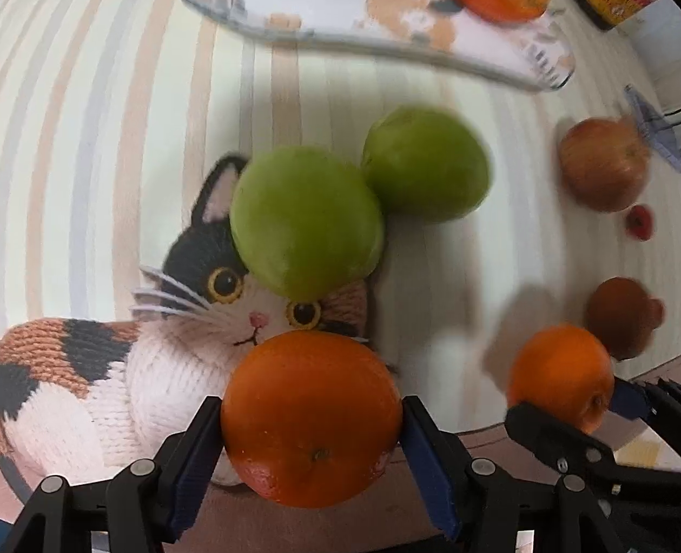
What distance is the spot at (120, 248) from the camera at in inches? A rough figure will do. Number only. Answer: 5
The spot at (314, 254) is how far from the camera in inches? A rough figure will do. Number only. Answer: 4
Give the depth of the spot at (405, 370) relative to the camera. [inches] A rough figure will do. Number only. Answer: 6
